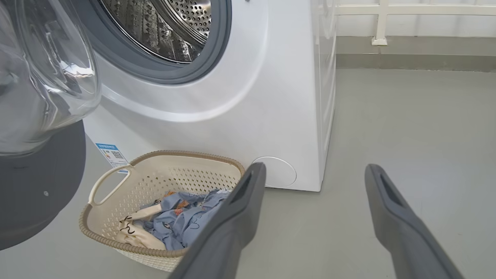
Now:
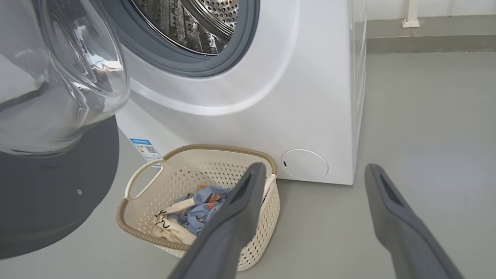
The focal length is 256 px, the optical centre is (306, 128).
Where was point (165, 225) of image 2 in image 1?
[130, 230]
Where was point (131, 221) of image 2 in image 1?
[94, 227]
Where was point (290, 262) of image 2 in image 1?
[256, 266]
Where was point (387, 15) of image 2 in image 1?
[358, 32]
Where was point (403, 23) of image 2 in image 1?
[372, 41]
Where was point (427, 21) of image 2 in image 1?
[394, 40]
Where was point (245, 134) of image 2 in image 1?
[215, 141]
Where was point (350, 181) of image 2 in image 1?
[317, 187]
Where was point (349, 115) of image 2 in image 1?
[314, 124]
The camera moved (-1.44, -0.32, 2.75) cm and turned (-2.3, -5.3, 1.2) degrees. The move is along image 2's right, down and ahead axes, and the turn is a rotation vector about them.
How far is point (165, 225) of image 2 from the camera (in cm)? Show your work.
Same point in image 1: (130, 230)
Lens distortion: small
With the camera's turn undone = (130, 230) rotated by (2.3, 5.3, -1.2) degrees = (167, 216)
Disparity in y = 216 - 225 = -9 px, too small to triangulate
Depth ≈ 46.3 cm
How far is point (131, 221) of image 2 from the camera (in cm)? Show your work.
Same point in image 1: (94, 227)
Lens distortion: too large to triangulate
Depth ≈ 45.7 cm
